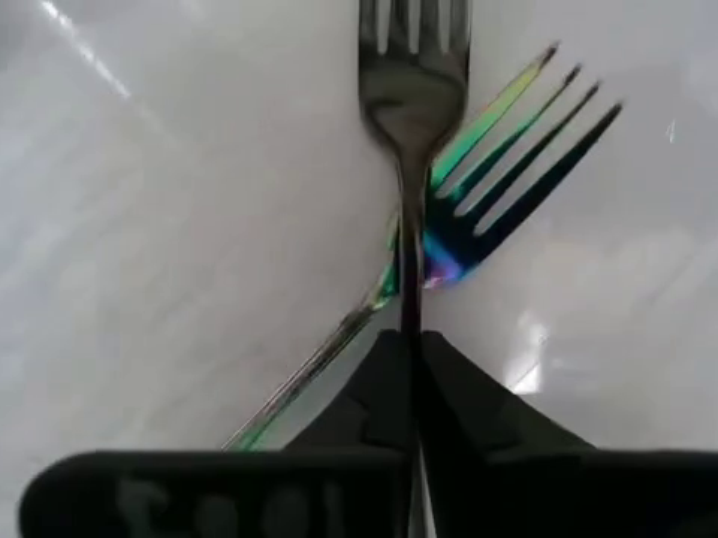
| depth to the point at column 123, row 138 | 3.7 inches |
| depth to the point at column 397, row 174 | 3.9 inches |
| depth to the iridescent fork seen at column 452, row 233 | 4.0 inches |
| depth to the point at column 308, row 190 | 3.9 inches |
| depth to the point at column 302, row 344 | 3.9 inches |
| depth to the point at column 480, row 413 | 2.7 inches |
